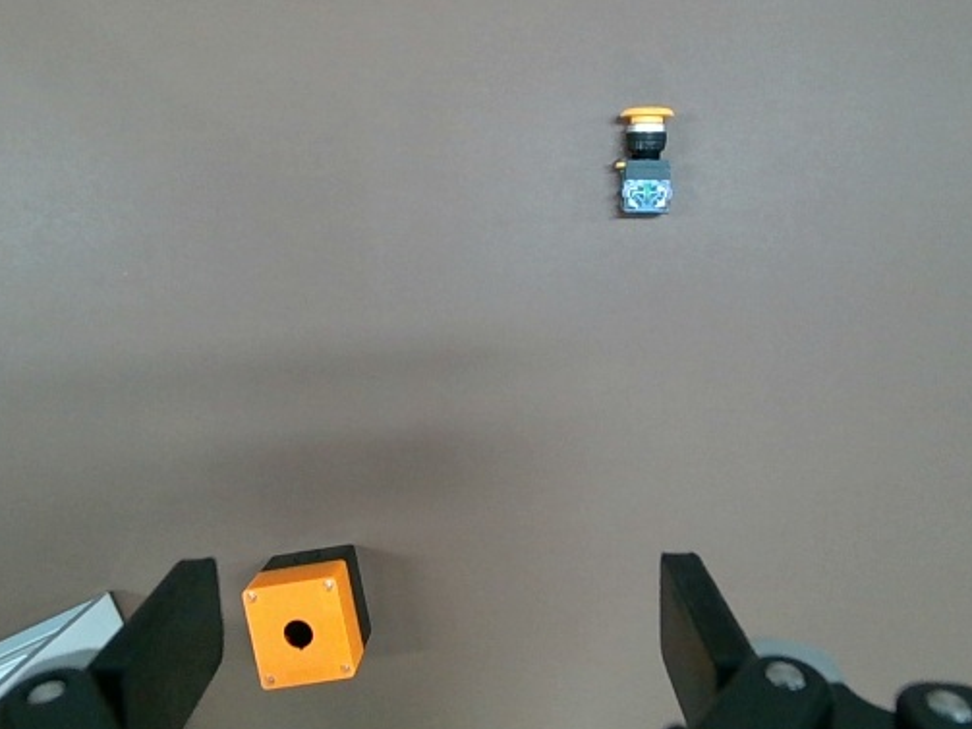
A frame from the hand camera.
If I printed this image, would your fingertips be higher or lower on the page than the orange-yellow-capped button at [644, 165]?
lower

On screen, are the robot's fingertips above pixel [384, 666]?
yes

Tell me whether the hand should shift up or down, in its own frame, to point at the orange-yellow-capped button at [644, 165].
up

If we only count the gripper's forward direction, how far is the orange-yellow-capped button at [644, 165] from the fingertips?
393 millimeters

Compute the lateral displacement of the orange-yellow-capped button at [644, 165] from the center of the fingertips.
right: 127 millimeters

